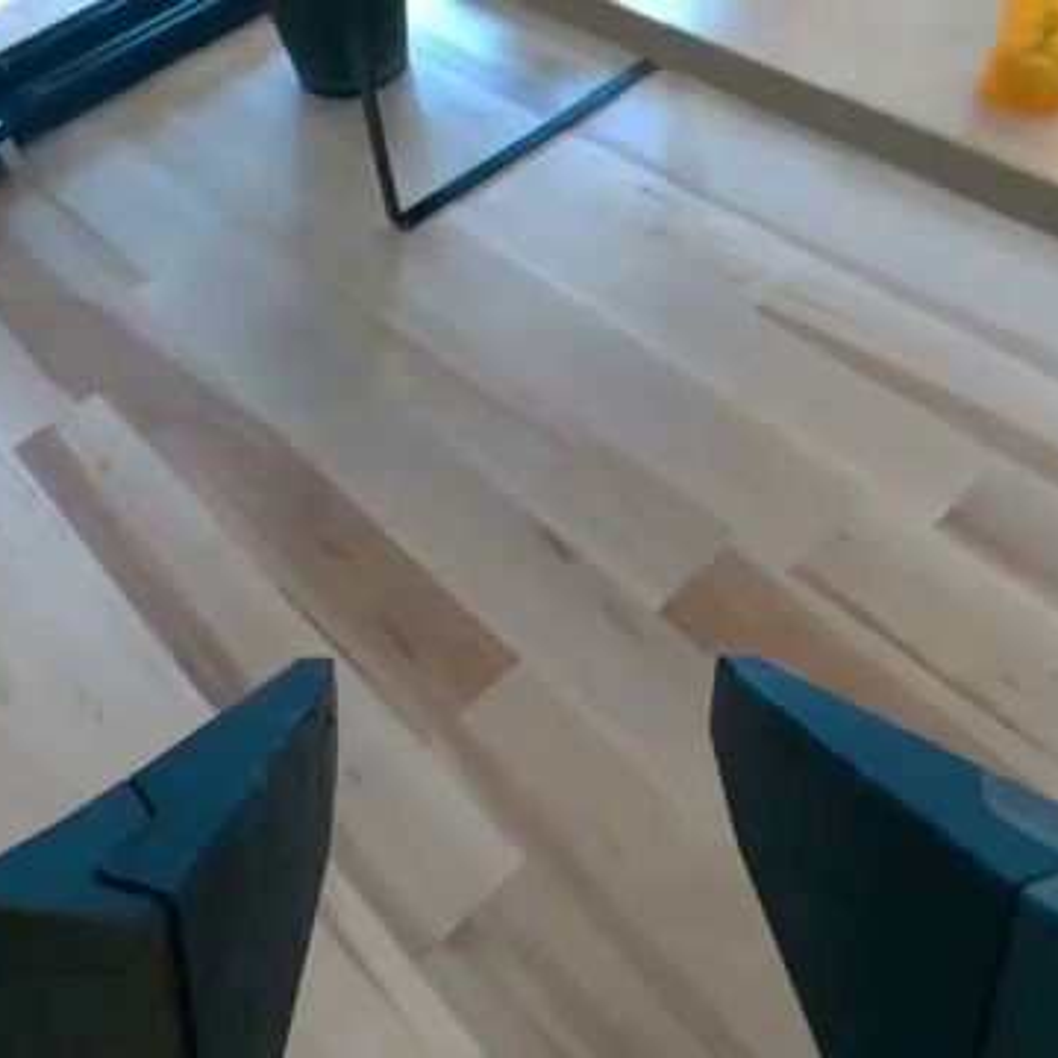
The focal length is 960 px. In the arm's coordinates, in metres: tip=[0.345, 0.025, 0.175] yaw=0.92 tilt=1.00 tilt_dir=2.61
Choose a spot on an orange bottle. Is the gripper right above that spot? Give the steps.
Orange bottle: at (1050, 48)
Going straight down, the gripper lands at: (613, 1001)
Gap right in the image: about 0.117 m
Gap up in the image: about 0.160 m
Image right, in the arm's axes = (cos(yaw), sin(yaw)) = (cos(0.92), sin(0.92)) = (0.606, 0.796)
Image up, in the arm's axes = (-sin(yaw), cos(yaw)) = (-0.796, 0.606)
Move = gap right * image right + gap up * image up = 0.117 * (0.606, 0.796) + 0.160 * (-0.796, 0.606) = (-0.056, 0.190) m
Target = tip + move = (0.345, 0.025) + (-0.056, 0.190) = (0.289, 0.215) m
Length of the move = sqrt((-0.056)^2 + 0.190^2) = 0.198 m
Lined up (within 0.02 m)? 0.198 >= 0.02, so no
